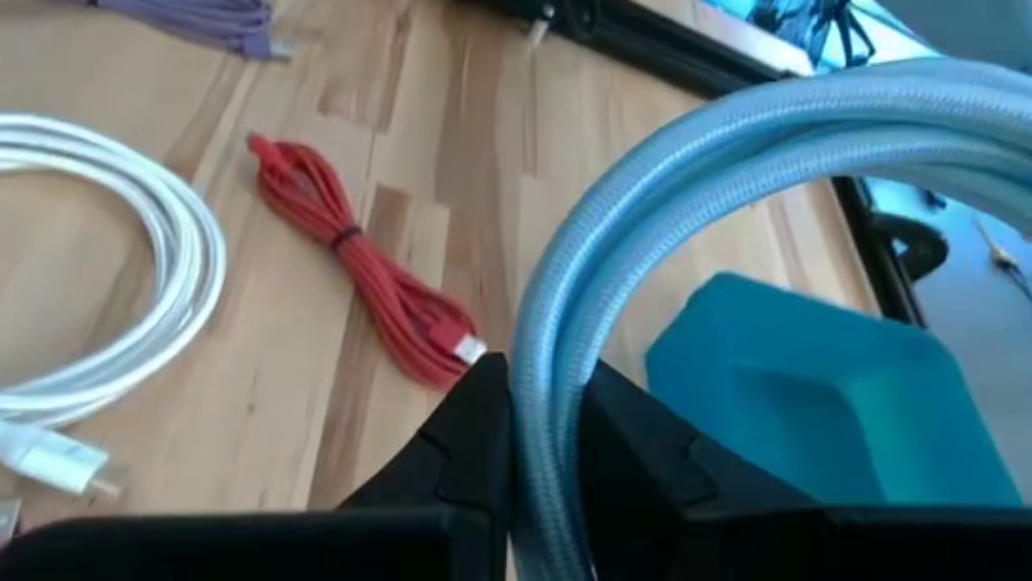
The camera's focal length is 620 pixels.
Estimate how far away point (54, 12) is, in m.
0.314
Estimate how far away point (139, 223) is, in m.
0.272
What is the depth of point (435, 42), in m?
0.430
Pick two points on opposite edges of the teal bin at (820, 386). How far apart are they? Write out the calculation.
Actual span: about 19.2 cm
Edge pixels: (648, 350), (994, 451)
Span in the image = sqrt((994 - 648)^2 + (451 - 350)^2) = 360 px
